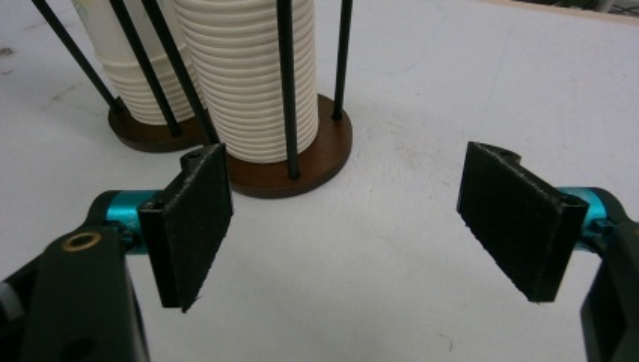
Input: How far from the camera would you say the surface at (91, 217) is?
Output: 80 millimeters.
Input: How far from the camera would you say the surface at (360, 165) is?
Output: 229 millimeters.
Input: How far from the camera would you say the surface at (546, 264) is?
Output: 76 millimeters.
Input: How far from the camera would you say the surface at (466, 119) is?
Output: 255 millimeters.
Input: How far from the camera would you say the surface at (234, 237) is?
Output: 195 millimeters.
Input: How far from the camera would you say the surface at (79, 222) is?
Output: 208 millimeters.
